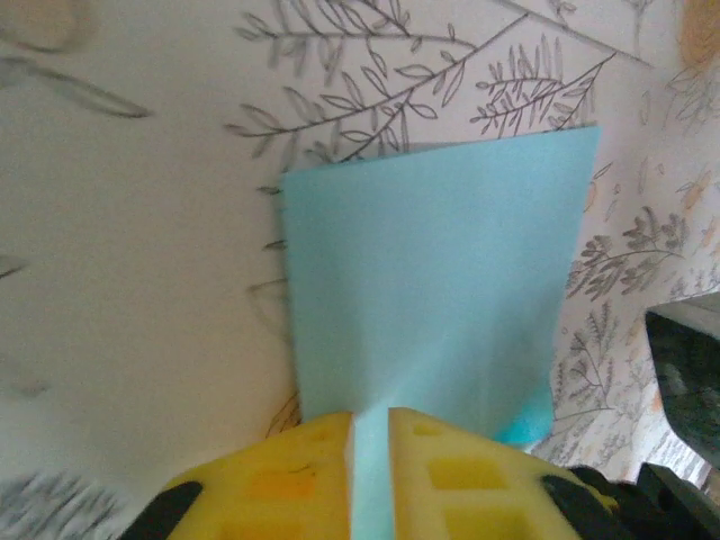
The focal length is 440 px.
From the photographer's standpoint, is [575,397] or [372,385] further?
[575,397]

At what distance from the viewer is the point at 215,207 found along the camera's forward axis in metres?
0.066

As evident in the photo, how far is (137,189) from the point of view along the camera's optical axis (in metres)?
0.059

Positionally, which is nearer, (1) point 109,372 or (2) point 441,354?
(1) point 109,372

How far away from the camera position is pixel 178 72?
0.187ft

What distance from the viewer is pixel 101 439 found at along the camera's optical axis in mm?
68

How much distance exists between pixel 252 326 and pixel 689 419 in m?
0.138

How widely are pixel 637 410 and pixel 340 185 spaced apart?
253 millimetres

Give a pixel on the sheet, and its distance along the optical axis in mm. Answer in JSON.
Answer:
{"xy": [439, 282], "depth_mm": 102}

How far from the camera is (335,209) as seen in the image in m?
0.078

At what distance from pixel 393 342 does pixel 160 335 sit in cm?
5.0

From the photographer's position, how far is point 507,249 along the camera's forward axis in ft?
0.375

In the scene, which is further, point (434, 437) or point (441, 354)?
point (441, 354)

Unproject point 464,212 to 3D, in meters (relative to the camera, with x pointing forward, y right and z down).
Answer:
(0.099, 0.023, -0.013)

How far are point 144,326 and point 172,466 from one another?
0.029m

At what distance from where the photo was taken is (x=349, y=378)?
0.095 meters

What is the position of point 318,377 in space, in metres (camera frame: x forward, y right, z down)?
(0.090, -0.009, 0.022)

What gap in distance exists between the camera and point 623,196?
145 millimetres
